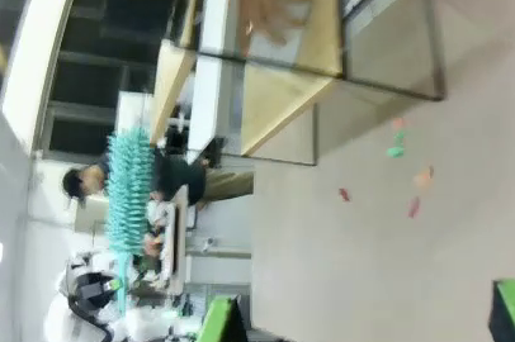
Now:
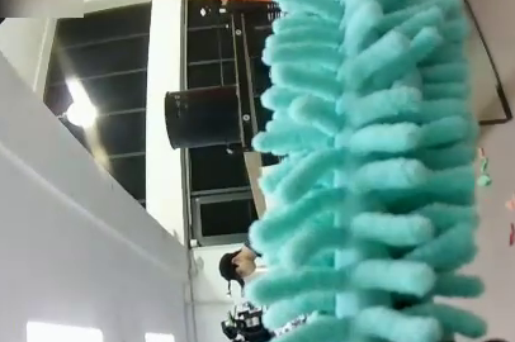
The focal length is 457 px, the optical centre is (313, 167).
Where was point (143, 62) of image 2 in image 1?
out of view
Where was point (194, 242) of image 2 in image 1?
[39, 154]
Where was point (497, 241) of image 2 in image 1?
[392, 209]
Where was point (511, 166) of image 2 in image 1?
[428, 142]
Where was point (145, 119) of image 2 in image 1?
[24, 17]
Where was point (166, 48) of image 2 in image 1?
out of view
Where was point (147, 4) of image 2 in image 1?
out of view
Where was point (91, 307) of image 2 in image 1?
out of view
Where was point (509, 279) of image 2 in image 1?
[397, 247]
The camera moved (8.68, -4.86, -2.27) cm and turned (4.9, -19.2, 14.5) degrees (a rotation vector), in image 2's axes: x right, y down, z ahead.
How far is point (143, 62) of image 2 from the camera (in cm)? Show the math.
Same point in image 1: out of view, so can't triangulate
Estimated depth ≈ 583.6 cm
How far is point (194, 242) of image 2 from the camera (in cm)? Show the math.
Same point in image 1: (39, 154)
Lens distortion: too large to triangulate
Estimated depth ≈ 566.1 cm
